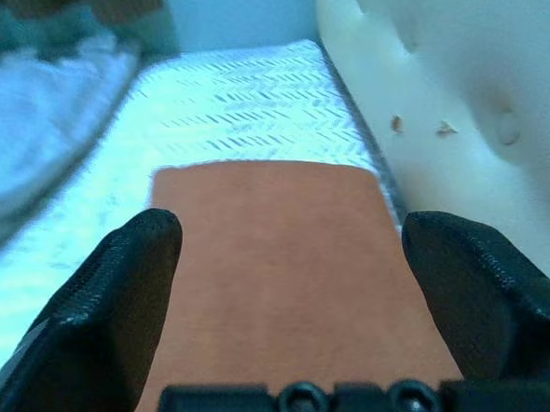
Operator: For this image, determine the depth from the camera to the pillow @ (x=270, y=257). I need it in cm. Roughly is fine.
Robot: 27 cm
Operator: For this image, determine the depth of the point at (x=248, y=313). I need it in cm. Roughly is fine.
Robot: 24 cm
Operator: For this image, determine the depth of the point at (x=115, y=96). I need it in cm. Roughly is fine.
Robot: 67 cm
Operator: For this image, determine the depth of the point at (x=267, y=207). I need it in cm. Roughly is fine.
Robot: 32 cm
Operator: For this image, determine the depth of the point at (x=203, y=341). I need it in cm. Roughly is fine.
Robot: 23 cm
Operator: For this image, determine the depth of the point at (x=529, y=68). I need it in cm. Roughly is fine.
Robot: 21 cm
